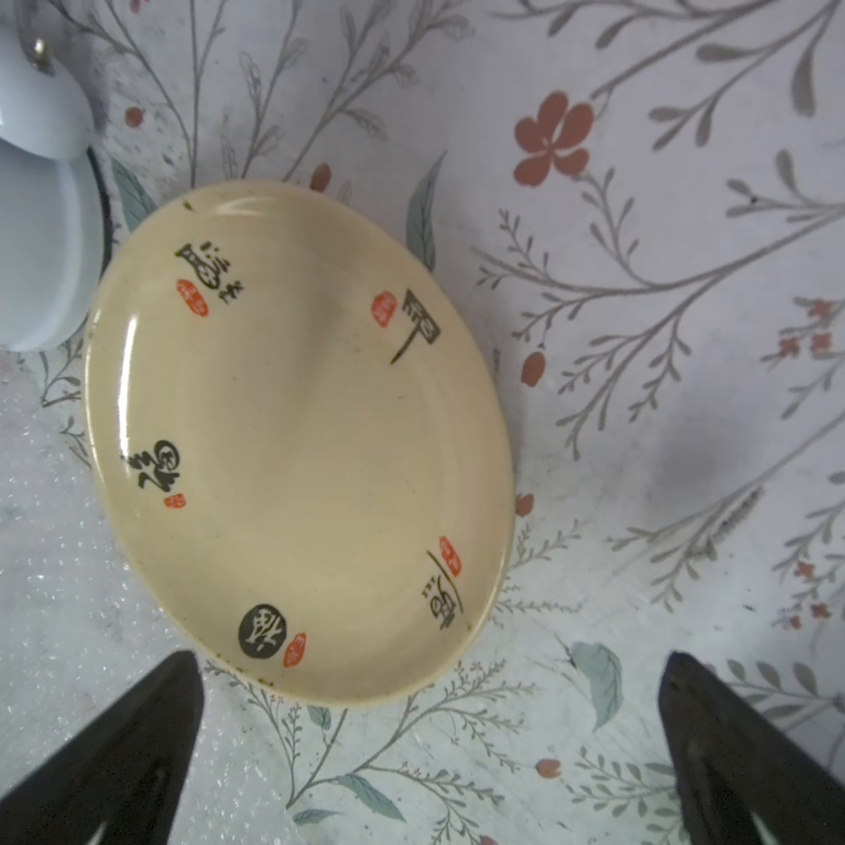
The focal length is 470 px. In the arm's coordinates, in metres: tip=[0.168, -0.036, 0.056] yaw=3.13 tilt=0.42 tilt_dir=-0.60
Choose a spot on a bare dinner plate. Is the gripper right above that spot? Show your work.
Bare dinner plate: pixel (295, 439)
Spot straight below the gripper: (480, 587)
Error right in the picture ≈ -0.069 m
Error up in the picture ≈ 0.026 m
Picture right, in the arm's axes = (cos(yaw), sin(yaw)) = (cos(3.13), sin(3.13)) = (-1.000, 0.012)
Picture up, in the arm's axes = (-sin(yaw), cos(yaw)) = (-0.012, -1.000)
Move = error right × picture right + error up × picture up = -0.069 × (-1.000, 0.012) + 0.026 × (-0.012, -1.000) = (0.069, -0.027) m
New position = tip + move = (0.168, -0.036) + (0.069, -0.027) = (0.237, -0.063) m
Length of the move = √(0.069² + (-0.027)²) = 0.074 m
Lined up (within 0.02 m)? 0.074 ≥ 0.02, so no
